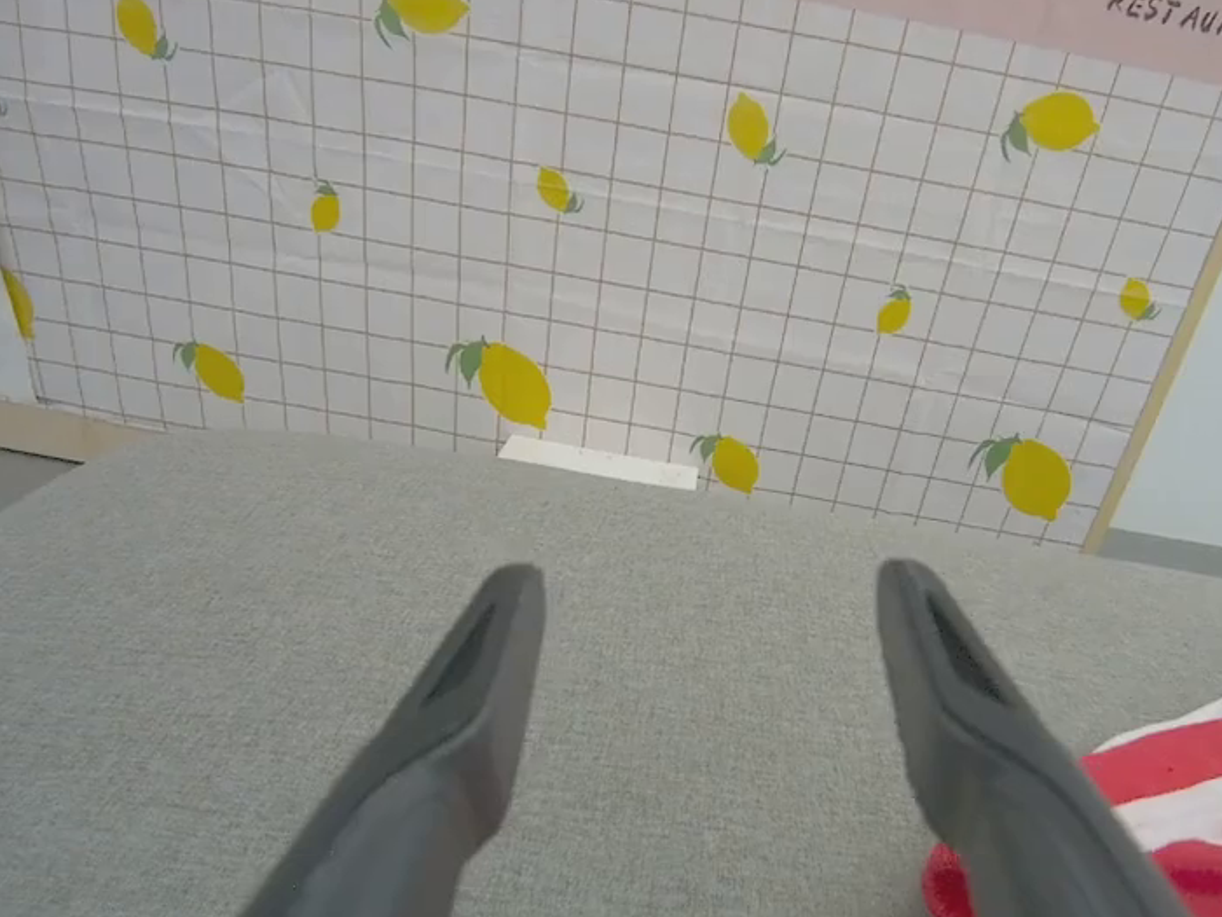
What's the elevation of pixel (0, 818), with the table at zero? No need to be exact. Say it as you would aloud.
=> Zero centimetres.
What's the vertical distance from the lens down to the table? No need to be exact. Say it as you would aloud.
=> Twenty centimetres.
